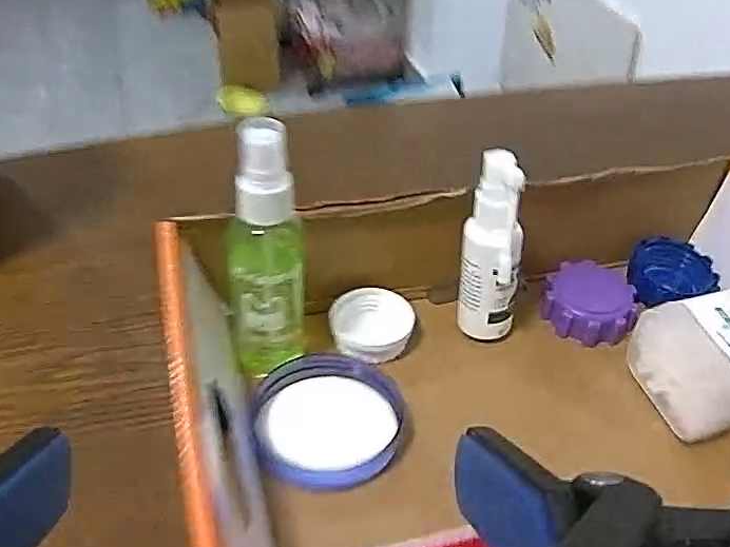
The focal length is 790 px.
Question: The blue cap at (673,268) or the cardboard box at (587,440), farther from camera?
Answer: Of the blue cap at (673,268) and the cardboard box at (587,440), the one sitting further away is the blue cap.

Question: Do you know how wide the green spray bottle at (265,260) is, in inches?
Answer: From the image, the width of the green spray bottle at (265,260) is estimated at 1.3 inches.

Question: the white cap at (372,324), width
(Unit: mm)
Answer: Measured across, the white cap at (372,324) comes to 43 millimetres.

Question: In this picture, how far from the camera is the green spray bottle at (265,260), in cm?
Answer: From the viewpoint of this photo, the green spray bottle at (265,260) is 32.9 centimetres away.

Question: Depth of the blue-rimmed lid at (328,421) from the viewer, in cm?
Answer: Along the camera's viewing axis, the blue-rimmed lid at (328,421) is 34.1 centimetres out.

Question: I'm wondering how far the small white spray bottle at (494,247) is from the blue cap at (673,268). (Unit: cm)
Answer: A straight line from the blue cap at (673,268) to the small white spray bottle at (494,247) would be 13.0 centimetres long.

